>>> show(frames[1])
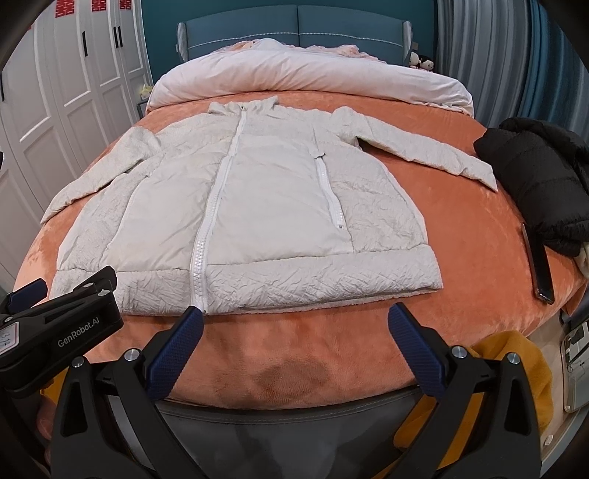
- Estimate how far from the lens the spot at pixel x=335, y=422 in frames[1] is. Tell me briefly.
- It's 15.0 cm away.
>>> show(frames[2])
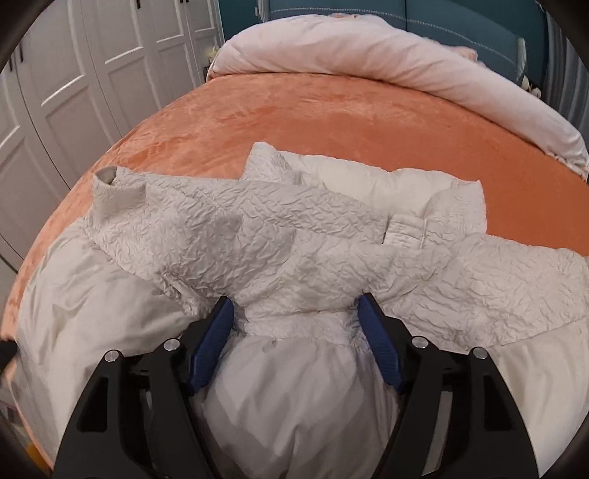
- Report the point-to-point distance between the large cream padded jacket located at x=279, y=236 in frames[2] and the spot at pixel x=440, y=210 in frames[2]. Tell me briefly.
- Straight line: 12.4 cm.
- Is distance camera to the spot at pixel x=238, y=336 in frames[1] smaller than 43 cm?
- yes
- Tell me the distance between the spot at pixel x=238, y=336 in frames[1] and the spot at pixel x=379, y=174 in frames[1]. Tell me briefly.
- Best guess: 28.3 cm.
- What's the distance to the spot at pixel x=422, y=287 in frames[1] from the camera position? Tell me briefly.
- The depth is 19.1 cm.
